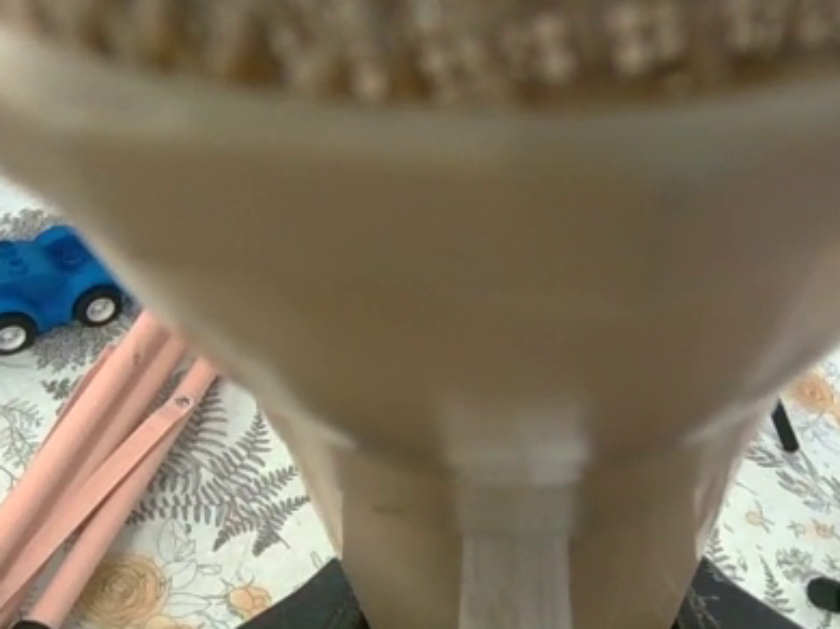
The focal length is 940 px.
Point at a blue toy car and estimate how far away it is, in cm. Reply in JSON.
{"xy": [24, 287], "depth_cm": 48.5}
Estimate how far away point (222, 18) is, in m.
0.040
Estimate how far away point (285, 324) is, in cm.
5.0
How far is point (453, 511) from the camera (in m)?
0.066
